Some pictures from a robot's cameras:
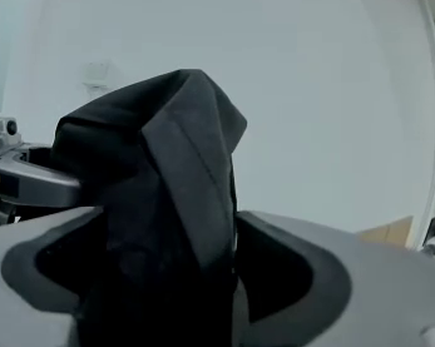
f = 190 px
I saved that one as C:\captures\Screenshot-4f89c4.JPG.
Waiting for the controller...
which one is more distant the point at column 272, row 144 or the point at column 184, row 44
the point at column 272, row 144

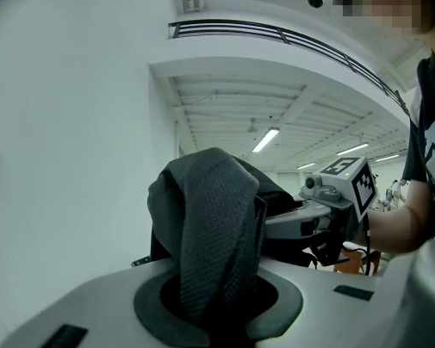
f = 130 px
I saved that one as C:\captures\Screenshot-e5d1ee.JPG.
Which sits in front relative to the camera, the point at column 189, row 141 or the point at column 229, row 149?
the point at column 189, row 141

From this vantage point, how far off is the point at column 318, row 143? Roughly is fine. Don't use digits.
one hundred thirty-six inches

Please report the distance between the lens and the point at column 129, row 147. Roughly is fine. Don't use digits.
thirty-one inches

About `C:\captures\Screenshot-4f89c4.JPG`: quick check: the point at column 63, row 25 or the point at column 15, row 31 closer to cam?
the point at column 63, row 25

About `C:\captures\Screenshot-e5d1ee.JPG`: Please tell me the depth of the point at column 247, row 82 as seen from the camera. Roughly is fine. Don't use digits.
sixty-three inches

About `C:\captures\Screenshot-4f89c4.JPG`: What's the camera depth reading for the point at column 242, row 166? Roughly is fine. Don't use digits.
twenty-four inches

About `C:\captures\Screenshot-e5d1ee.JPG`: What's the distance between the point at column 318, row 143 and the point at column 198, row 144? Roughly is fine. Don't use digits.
one hundred forty-three inches

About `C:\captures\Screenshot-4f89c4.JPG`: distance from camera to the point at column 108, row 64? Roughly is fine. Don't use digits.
seventeen inches

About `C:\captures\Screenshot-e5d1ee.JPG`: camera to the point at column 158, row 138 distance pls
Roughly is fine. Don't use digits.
fifty-three inches

